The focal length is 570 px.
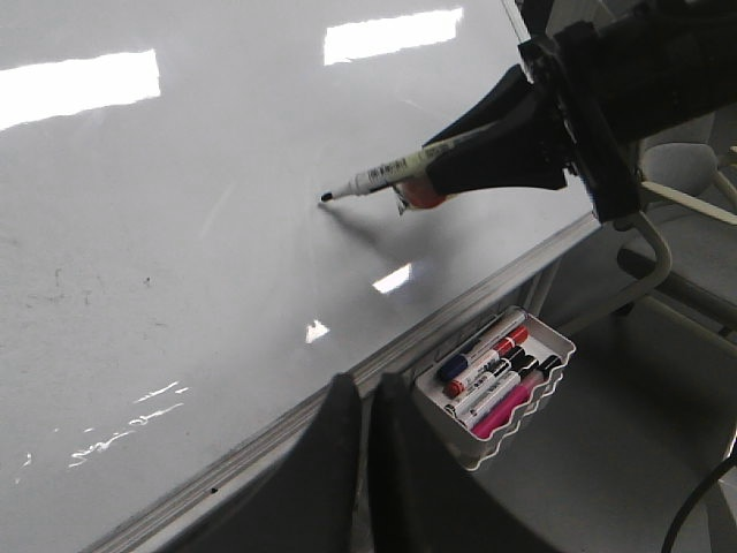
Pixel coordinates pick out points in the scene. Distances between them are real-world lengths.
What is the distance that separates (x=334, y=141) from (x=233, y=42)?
8.3 cm

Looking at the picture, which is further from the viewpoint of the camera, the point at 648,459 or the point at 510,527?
the point at 648,459

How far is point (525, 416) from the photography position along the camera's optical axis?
0.58m

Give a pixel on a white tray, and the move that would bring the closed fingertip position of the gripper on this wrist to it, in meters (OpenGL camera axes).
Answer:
(547,386), offset (0.186, -0.105, -0.477)

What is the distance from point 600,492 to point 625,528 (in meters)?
0.09

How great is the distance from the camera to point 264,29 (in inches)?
13.63

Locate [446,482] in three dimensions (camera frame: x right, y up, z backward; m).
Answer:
(0.010, -0.030, -0.075)

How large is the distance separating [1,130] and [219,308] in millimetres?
121

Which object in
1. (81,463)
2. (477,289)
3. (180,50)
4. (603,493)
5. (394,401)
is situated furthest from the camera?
(603,493)

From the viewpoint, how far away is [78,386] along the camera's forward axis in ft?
0.78

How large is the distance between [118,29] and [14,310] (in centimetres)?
14.8

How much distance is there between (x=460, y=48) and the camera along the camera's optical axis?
47.5 cm

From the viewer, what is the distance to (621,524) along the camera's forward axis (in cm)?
131.7

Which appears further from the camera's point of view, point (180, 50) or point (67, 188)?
point (180, 50)

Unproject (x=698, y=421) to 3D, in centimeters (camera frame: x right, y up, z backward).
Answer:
(91.8, -46.7, -159.9)

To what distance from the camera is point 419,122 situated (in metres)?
0.42

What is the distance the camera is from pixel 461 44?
18.79 inches

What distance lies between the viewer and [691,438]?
1547mm
